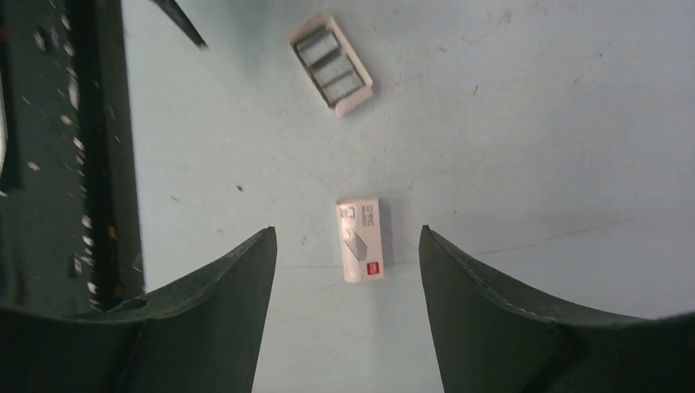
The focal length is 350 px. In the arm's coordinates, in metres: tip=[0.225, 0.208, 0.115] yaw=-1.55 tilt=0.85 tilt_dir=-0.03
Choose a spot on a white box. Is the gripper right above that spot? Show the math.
White box: at (356, 210)
Spot straight below the gripper: (340, 216)
Offset right in the picture ≈ 0.011 m
Offset up in the picture ≈ 0.005 m
Picture right, in the arm's axes = (cos(yaw), sin(yaw)) = (cos(-1.55), sin(-1.55)) = (0.021, -1.000)
Picture up, in the arm's axes = (-sin(yaw), cos(yaw)) = (1.000, 0.021)
Move = offset right × picture right + offset up × picture up = 0.011 × (0.021, -1.000) + 0.005 × (1.000, 0.021) = (0.005, -0.011) m
New position = tip + move = (0.225, 0.208) + (0.005, -0.011) = (0.230, 0.197) m
Distance to move = √(0.005² + (-0.011)²) = 0.012 m
Lined up (within 0.02 m)? 0.012 < 0.02, so yes
